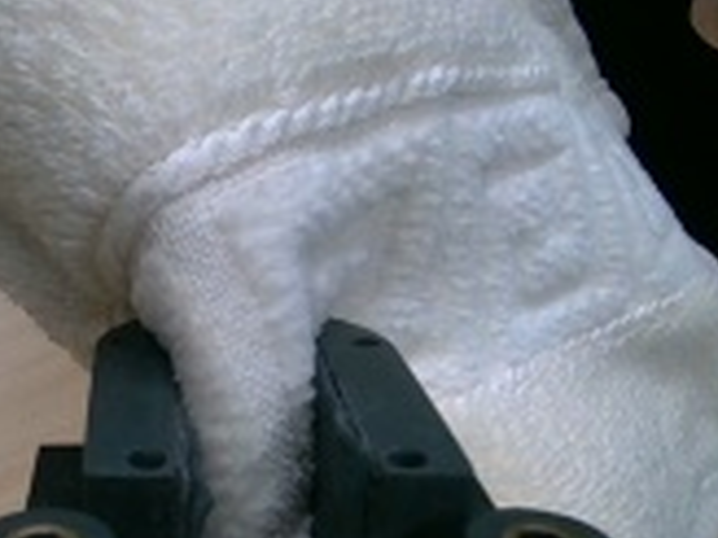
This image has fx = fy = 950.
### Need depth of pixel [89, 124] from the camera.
around 3.7 inches

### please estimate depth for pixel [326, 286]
around 4.4 inches

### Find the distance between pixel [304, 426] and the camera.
around 3.7 inches

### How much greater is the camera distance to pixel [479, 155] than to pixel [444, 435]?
around 2.1 inches

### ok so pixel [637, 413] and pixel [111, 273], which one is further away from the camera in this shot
pixel [637, 413]

